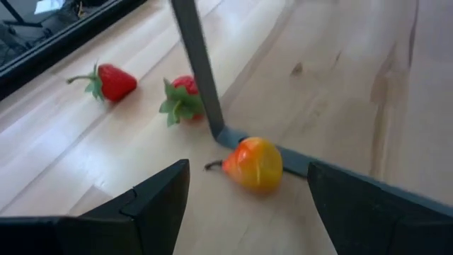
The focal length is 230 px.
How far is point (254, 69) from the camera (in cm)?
21.9
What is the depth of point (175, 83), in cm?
17.6
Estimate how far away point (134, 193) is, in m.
0.07
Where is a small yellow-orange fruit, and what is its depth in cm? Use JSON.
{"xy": [253, 164], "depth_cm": 12.6}
